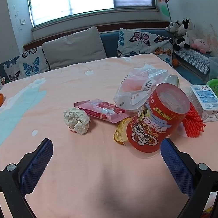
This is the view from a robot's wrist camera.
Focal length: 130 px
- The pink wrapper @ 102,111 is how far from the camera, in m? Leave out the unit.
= 0.286
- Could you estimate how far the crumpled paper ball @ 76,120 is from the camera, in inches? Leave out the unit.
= 10.9
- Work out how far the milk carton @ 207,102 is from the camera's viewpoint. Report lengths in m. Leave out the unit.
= 0.249
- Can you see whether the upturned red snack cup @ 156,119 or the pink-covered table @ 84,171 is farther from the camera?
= pink-covered table
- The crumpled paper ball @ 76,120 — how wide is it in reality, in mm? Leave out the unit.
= 60
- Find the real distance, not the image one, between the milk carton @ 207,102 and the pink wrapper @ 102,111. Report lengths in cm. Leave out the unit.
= 25.1
